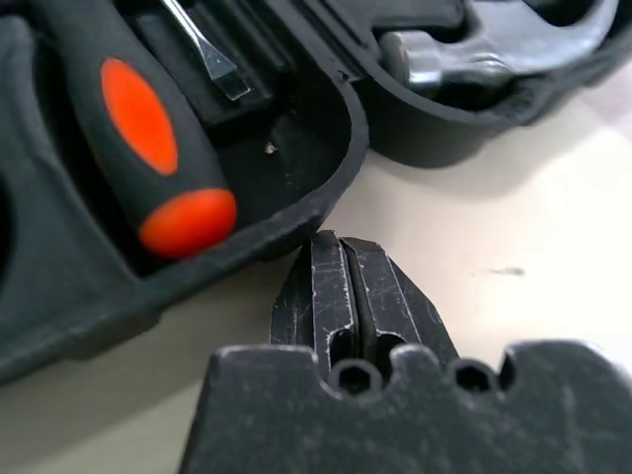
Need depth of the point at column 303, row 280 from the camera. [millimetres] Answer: ~77mm
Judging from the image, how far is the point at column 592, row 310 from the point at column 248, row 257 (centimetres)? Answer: ~10.2cm
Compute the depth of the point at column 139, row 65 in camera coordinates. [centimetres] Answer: ~8.7cm
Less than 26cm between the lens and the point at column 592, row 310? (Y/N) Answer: Y
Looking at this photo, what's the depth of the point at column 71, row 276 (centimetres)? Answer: ~6.8cm
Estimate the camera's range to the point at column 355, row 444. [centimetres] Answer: ~4.0cm
